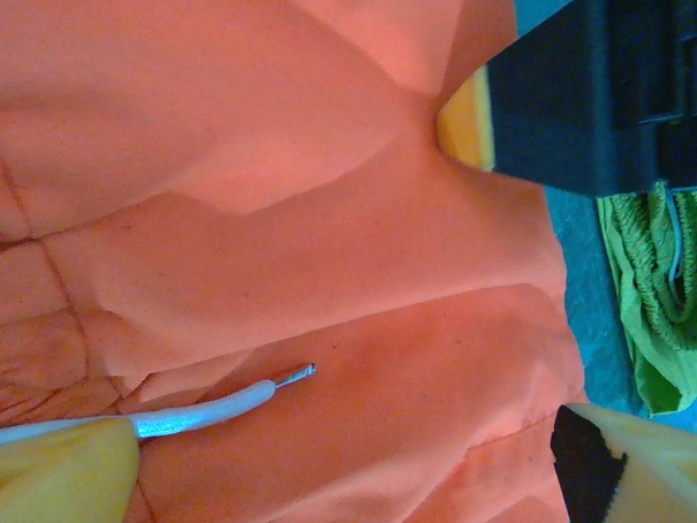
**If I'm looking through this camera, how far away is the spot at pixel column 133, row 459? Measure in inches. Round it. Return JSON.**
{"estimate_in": 4}

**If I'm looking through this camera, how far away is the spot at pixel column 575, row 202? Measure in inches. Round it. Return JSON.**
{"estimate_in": 12}

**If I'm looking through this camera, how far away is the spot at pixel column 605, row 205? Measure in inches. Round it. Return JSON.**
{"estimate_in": 13}

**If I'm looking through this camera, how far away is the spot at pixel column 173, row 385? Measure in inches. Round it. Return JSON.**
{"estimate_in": 4}

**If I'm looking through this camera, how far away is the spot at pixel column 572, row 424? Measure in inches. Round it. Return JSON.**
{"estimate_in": 3}

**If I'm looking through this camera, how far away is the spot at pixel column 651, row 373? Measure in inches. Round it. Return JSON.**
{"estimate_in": 13}

